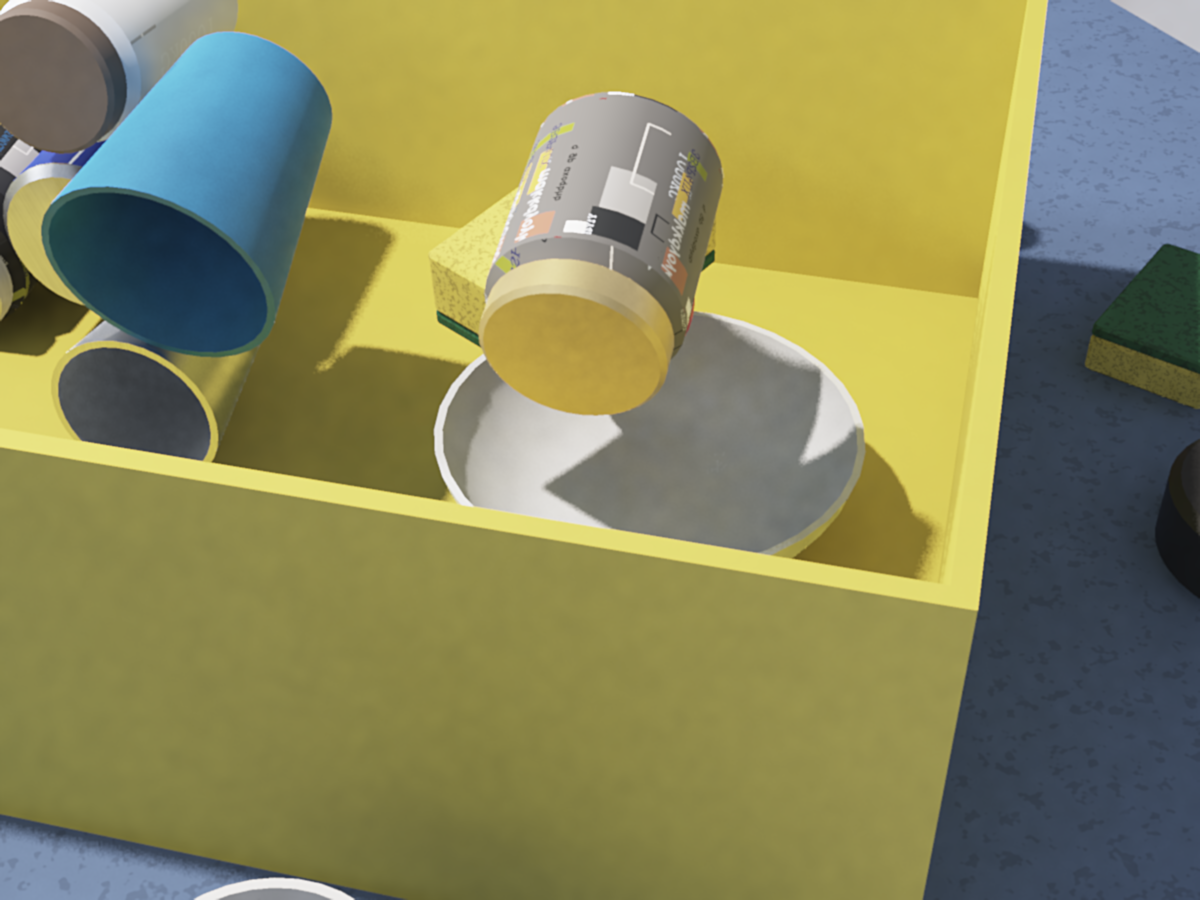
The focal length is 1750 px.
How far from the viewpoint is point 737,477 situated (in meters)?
0.728

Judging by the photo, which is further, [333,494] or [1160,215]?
[1160,215]

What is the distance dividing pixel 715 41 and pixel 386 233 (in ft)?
0.655

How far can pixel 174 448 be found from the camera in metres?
0.740

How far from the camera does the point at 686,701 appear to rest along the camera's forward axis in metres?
0.482

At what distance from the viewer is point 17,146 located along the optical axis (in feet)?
2.640

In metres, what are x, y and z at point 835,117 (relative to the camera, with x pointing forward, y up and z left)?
(0.798, 0.151, -0.107)

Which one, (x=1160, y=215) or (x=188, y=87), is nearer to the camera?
(x=188, y=87)

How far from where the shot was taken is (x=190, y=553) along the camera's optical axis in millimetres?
494

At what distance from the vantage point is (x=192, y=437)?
74.2cm

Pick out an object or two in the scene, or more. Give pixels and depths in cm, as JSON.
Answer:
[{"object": "cup", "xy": [208, 165], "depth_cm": 63.2}]

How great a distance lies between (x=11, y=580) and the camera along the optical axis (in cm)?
52.1

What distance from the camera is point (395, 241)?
877 mm

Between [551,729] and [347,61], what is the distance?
44.4cm

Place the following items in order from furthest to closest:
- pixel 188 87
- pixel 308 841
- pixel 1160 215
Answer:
pixel 1160 215, pixel 188 87, pixel 308 841

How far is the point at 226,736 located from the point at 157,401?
252 mm

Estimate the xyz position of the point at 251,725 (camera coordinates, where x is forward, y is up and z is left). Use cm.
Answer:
(53.6, -8.4, 10.7)

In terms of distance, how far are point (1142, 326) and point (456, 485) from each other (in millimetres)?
327
